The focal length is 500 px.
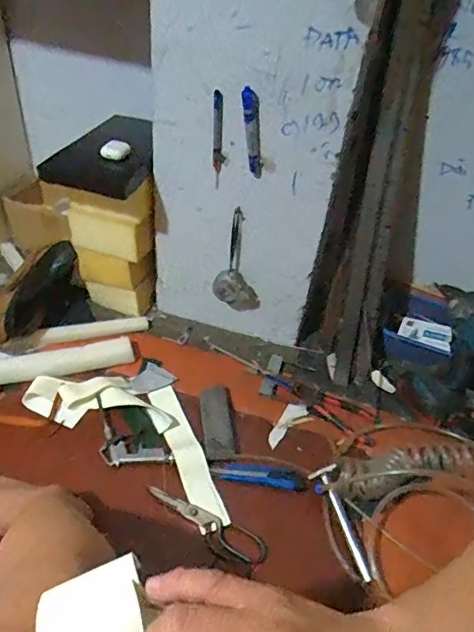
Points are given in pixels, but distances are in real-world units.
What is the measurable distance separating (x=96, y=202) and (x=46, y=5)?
401 millimetres

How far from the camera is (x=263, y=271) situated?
99.4 cm

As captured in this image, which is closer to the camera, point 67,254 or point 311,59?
point 311,59

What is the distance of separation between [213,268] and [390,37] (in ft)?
1.645

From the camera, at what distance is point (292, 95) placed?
2.517ft

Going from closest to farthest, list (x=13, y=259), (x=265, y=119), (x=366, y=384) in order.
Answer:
(x=265, y=119) < (x=366, y=384) < (x=13, y=259)

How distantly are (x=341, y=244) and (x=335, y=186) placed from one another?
135 millimetres

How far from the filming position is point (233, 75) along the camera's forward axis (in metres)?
0.769

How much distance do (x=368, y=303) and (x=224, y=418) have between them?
383mm

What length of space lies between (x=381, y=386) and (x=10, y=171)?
40.01 inches

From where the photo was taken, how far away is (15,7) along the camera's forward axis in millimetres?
1010

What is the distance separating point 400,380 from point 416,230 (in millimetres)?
347

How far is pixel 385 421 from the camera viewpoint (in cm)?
94.0

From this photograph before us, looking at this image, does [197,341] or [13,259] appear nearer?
[197,341]

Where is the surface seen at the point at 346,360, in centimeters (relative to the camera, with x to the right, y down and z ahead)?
(23.0, 9.3, 105.1)

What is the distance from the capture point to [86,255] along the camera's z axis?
1034 mm

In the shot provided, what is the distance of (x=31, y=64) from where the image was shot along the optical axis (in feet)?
3.603

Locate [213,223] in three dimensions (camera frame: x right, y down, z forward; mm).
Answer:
(-45, -175, 946)

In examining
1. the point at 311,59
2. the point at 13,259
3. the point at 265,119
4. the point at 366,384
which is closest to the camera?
the point at 311,59

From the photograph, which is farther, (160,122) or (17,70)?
(17,70)

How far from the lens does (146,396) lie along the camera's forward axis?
3.120 feet

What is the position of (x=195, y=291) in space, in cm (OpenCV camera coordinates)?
(-8.9, -5.2, 106.8)

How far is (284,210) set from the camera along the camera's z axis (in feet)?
3.005
